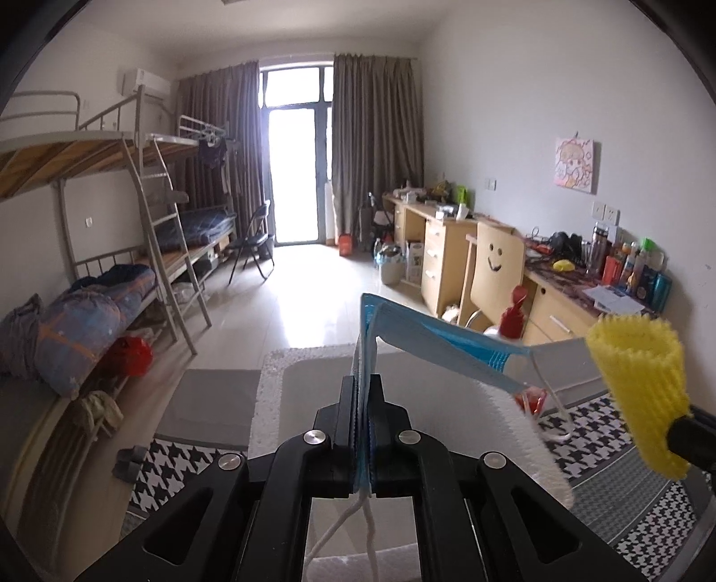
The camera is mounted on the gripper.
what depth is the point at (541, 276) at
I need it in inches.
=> about 33.3 inches
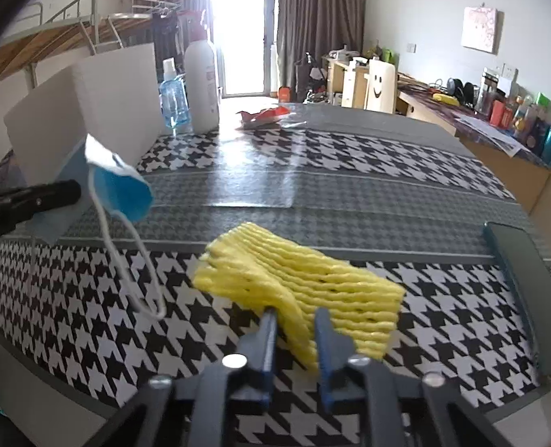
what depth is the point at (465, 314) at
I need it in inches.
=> about 4.8 inches
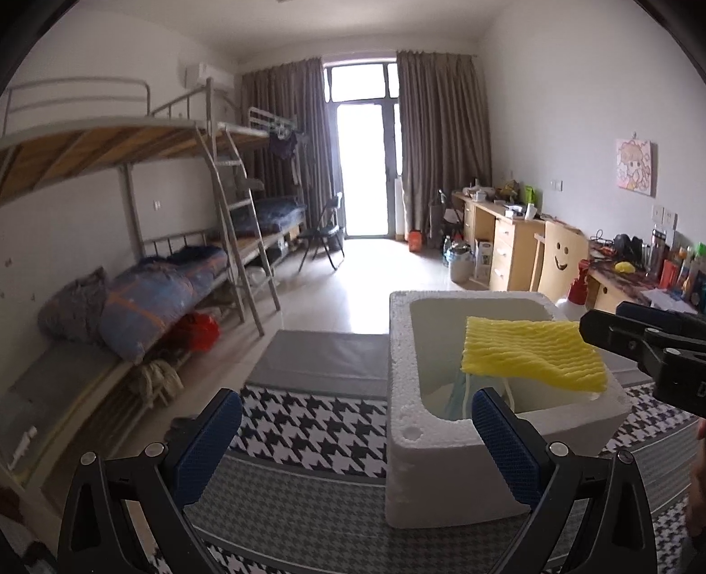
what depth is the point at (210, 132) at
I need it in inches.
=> about 57.9 inches
